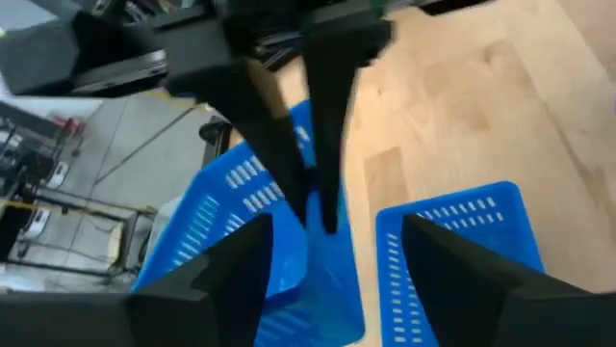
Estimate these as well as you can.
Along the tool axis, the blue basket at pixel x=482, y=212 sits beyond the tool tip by thirteen centimetres.
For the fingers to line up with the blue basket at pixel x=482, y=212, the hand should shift thirteen centimetres to the right.
